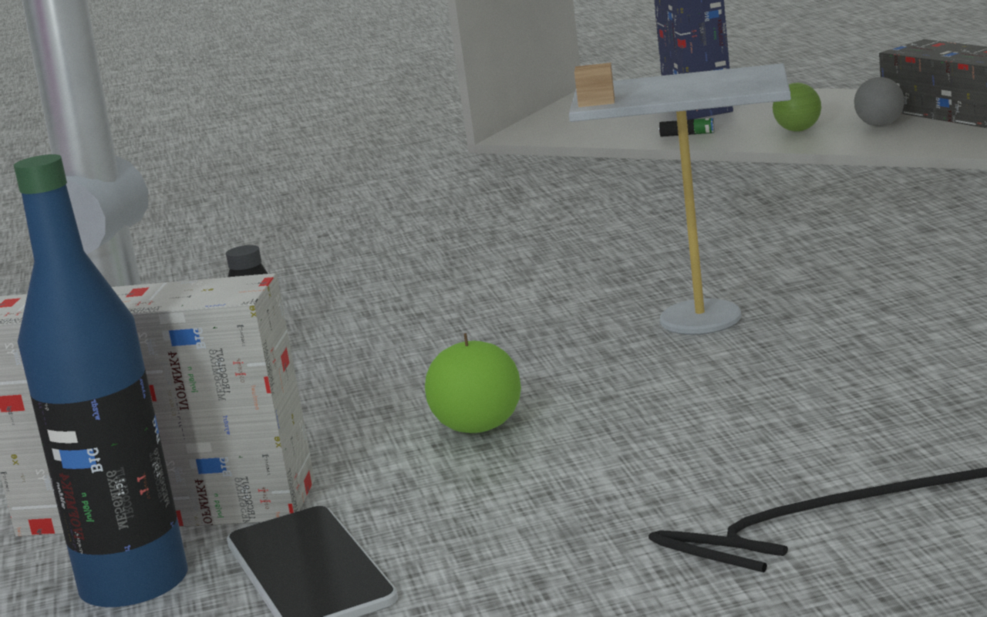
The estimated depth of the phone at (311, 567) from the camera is 1.14 meters.
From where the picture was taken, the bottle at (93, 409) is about 1.09 meters away.
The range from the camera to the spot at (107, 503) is 1.11 meters.
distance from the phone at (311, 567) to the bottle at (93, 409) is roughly 0.18 meters
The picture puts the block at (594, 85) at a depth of 1.39 meters.
